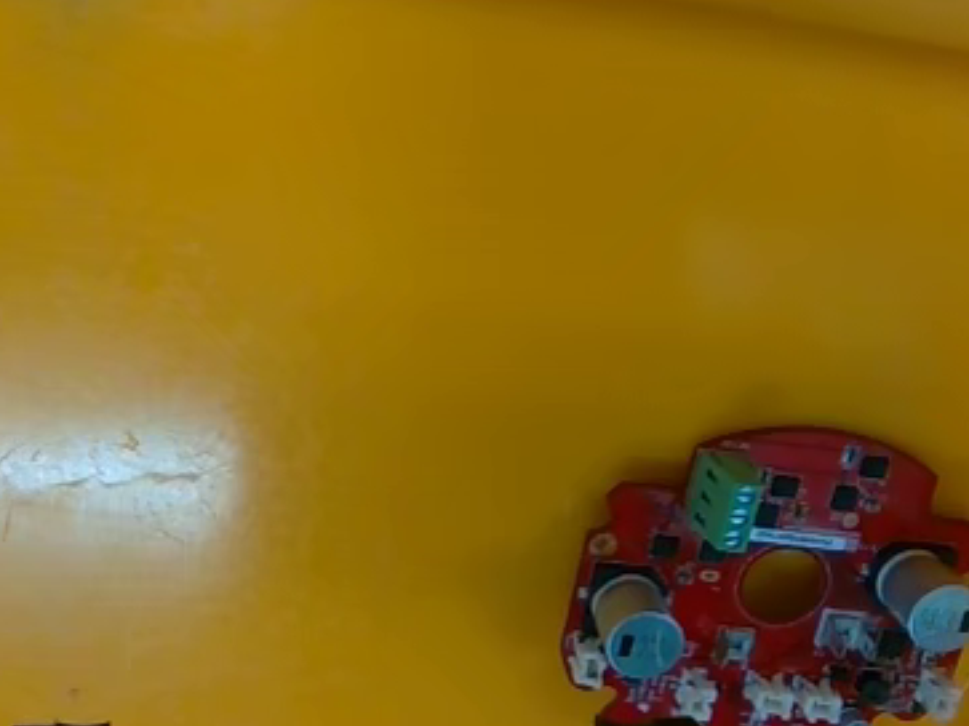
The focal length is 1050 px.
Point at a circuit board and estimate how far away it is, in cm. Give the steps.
Pixel: (778, 609)
Endpoints: (582, 551), (956, 650)
Span in the image = sqrt((956 - 582)^2 + (650 - 551)^2) = 387 px
Physical span ≈ 7.9 cm
Distance = focal length * physical span / span in the image = 1050 * 7.9 / 387 = 21.4 cm
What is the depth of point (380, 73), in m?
0.19
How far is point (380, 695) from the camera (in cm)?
25.3
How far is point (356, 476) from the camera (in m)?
0.23
